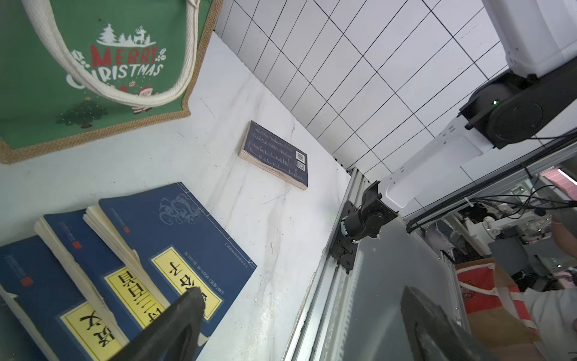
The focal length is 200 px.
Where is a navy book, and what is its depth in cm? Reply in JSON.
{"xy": [189, 254], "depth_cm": 26.5}
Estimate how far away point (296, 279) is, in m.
0.382
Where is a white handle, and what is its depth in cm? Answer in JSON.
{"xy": [71, 64], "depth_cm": 17.1}
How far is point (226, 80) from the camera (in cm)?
56.9
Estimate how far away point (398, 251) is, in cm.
65.5
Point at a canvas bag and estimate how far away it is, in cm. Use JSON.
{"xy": [502, 324], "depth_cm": 69.3}
